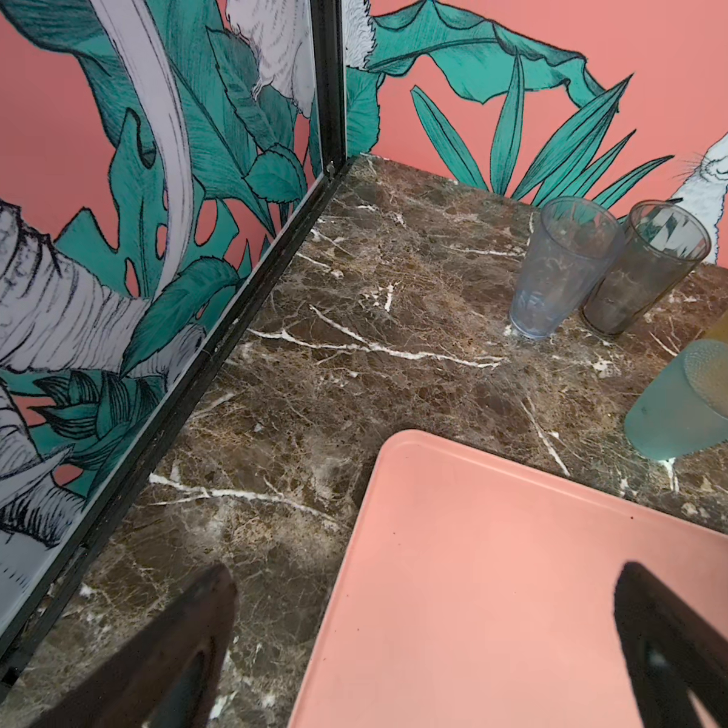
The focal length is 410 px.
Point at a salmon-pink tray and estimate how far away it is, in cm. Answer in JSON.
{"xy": [467, 630], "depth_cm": 32.8}
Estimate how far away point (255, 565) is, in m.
0.34
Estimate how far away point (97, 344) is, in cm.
33.7
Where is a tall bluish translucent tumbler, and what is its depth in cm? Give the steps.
Position in the image: (552, 294)
Edges: (529, 245), (589, 291)
Apparent size = sqrt((589 - 529)^2 + (291 - 245)^2) = 76 px
Actual size ≈ 7.5 cm
Distance from the camera = focal length * actual size / apparent size = 410 * 7.5 / 76 = 40.5 cm
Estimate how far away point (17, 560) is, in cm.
32.7
